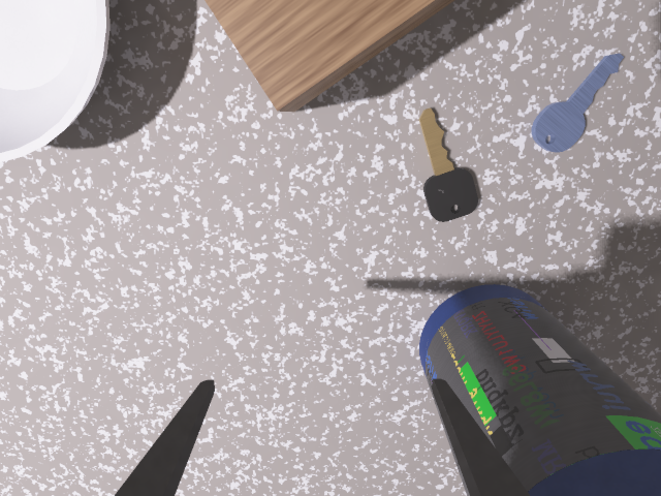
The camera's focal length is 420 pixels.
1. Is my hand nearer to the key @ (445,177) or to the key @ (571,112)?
the key @ (445,177)
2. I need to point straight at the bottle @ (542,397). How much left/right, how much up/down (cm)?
right 6.5 cm, then down 0.4 cm
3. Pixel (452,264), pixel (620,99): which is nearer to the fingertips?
pixel (452,264)
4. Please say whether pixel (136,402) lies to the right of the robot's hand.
no
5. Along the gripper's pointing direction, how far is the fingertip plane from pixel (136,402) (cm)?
8.0 cm
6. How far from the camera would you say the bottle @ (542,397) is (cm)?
12.4 cm
